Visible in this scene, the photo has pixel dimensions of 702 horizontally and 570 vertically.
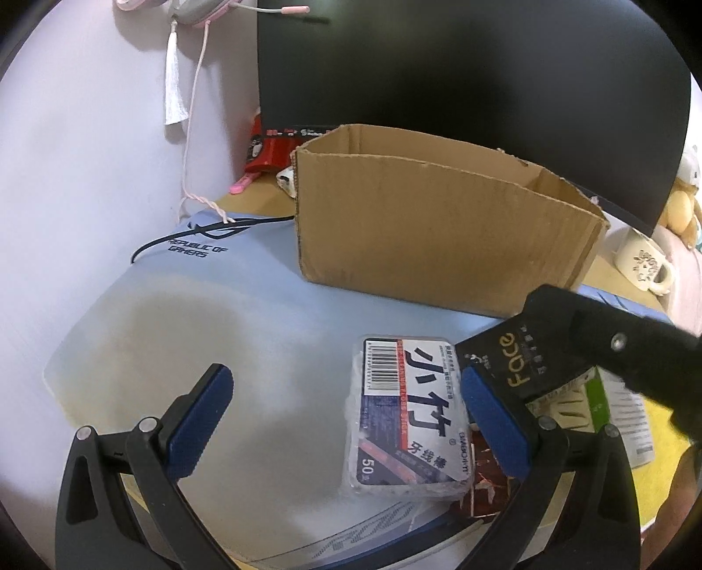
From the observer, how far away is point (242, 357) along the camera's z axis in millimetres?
160

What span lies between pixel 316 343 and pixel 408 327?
65 millimetres

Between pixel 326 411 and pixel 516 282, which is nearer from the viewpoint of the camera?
pixel 326 411

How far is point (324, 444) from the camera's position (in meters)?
0.12

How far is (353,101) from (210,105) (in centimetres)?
24.1

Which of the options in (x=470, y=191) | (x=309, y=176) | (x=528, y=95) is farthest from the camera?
(x=528, y=95)

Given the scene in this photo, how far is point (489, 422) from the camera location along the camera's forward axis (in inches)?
3.00

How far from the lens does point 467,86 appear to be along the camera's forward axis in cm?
20.2

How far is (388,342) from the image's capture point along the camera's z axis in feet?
0.45

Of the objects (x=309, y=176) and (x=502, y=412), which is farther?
(x=309, y=176)

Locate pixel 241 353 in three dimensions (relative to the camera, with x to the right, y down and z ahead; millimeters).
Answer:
(-68, 43, 162)

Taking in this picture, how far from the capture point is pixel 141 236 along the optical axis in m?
0.26

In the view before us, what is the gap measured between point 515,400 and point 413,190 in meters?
0.12

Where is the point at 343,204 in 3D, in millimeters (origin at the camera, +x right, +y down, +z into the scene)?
(-2, -52, 162)

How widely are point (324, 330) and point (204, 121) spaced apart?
14.53 inches

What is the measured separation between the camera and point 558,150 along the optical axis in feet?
0.69

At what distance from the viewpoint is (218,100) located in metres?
0.32

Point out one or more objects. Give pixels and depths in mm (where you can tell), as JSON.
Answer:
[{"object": "large dark monitor", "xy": [461, 62]}, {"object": "cream mug", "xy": [643, 263]}, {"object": "white tassel", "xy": [176, 88], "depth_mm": 212}, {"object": "wooden desk", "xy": [250, 200], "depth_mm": 357}, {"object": "light blue desk mat", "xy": [184, 316], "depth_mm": 182}]
